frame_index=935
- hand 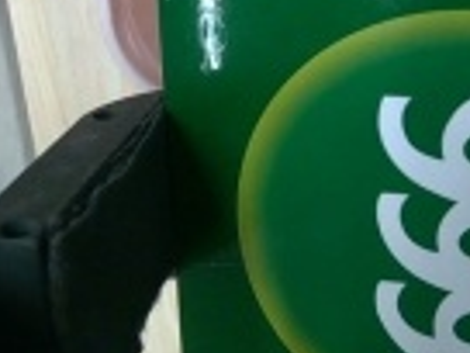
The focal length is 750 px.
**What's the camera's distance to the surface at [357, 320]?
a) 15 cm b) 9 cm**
b)

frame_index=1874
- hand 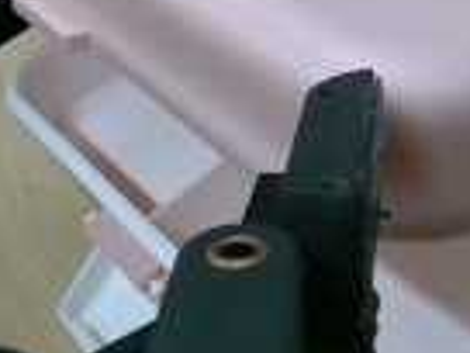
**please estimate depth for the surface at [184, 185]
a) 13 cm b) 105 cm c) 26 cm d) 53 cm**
c)

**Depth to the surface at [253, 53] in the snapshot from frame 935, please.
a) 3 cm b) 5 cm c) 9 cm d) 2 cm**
c)

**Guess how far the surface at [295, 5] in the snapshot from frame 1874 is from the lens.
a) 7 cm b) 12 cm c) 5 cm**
b)

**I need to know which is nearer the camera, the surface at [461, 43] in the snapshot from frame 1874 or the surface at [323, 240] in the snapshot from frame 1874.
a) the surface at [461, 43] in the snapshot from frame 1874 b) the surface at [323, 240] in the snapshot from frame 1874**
b)

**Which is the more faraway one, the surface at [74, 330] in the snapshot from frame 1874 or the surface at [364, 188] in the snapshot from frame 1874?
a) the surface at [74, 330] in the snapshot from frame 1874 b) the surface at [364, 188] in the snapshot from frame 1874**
a)

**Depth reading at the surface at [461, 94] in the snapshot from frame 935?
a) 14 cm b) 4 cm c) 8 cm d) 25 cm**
c)

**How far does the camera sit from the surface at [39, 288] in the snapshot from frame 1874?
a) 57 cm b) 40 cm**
b)

